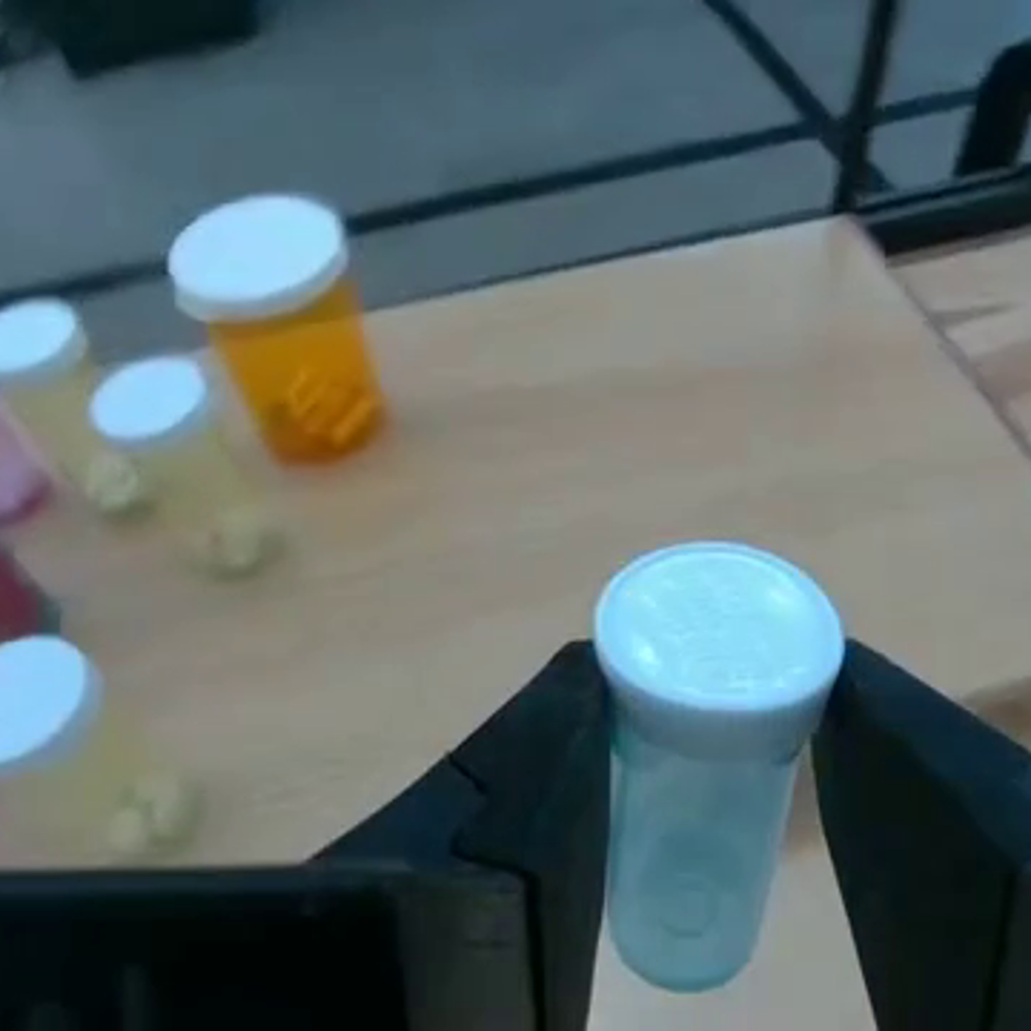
The width across the orange bottle @ (256,262) works out to 40 mm.
The overall length of the orange bottle @ (256,262) works out to 75 mm.
As the crow flies, the yellowish bottle @ (156,413) to the orange bottle @ (256,262) is 53 mm.
